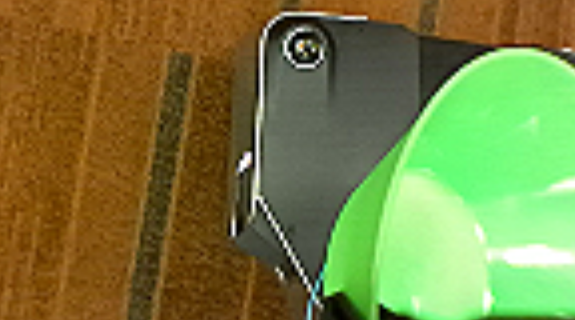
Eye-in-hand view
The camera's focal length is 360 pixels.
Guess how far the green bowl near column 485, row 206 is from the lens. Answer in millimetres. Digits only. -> 185
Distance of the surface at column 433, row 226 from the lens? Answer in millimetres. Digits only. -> 174
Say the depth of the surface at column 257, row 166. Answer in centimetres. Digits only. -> 44.3
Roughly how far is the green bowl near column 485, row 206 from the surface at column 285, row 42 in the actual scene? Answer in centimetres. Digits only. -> 34.2
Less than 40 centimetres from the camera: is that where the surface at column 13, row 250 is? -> nope
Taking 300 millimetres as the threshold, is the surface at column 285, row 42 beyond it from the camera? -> yep
